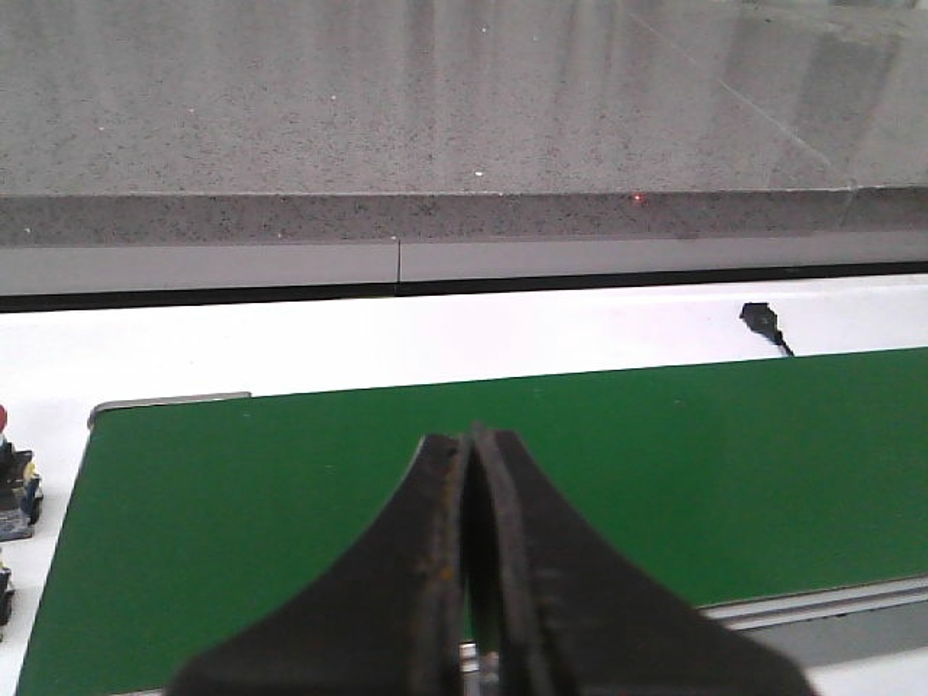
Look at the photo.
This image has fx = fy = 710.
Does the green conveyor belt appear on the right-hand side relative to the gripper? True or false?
true
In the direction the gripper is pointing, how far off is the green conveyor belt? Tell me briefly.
21.9cm along the approach axis.
